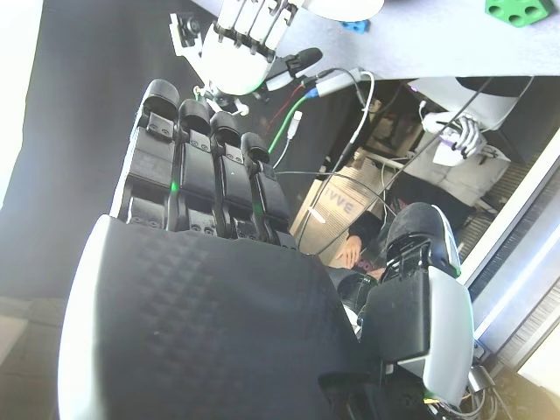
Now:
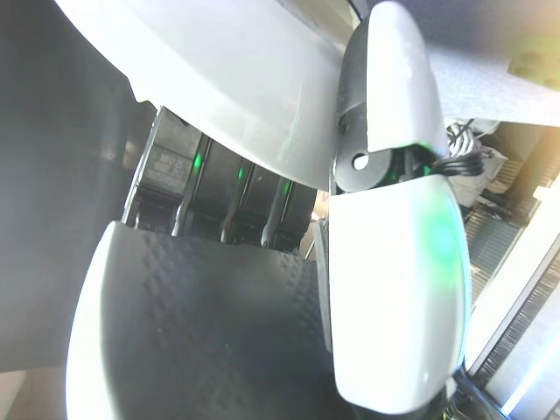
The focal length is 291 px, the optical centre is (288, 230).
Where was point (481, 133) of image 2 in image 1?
[486, 128]
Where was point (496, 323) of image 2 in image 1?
[475, 267]
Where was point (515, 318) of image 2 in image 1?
[491, 260]
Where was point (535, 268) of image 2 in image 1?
[512, 219]
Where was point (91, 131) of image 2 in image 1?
[137, 74]
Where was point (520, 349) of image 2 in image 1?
[492, 286]
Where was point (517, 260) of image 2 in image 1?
[500, 218]
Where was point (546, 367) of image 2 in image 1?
[512, 298]
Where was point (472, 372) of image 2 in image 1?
hidden
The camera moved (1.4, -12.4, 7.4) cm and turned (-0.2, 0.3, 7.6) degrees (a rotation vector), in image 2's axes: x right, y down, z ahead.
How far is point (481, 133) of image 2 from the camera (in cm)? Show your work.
Match in image 1: (486, 128)
Lens distortion: small
Without the rotation = (486, 128) rotated by (0.2, -0.3, -7.6) degrees = (469, 102)
Shift in y = 102 - 133 = -31 px
Pixels from centre = 102 - 230 = -128 px
Depth = (focal length · move down - pixels from centre · move ahead) / shift = (291 · (-12.4) - (-128) · 7.4) / (-31) = (-3608.4 - (-947.2)) / (-31) = -2661.2 / (-31) = 85.8 cm
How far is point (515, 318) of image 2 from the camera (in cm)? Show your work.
Match in image 1: (491, 260)
Lens distortion: too large to triangulate
Depth ≈ 41.4 cm
